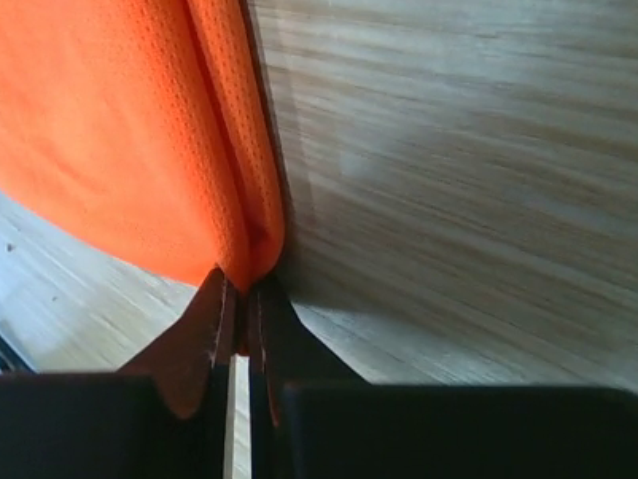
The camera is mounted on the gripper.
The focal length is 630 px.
d(the spot at pixel (377, 5), the spot at pixel (468, 43)) (m) ... 0.014
further back: the spot at pixel (385, 31) or the spot at pixel (145, 252) ... spot at pixel (145, 252)
the spot at pixel (290, 148) ↔ the spot at pixel (385, 31) distance (m) ... 0.035
the spot at pixel (317, 252) range from camera (m) ... 0.130
spatial distance the spot at pixel (409, 223) to the spot at pixel (317, 252) (m) ... 0.029
camera-to-spot at pixel (377, 5) distance (m) ... 0.086
more distant of the spot at pixel (409, 223) / the spot at pixel (468, 43) ... spot at pixel (409, 223)
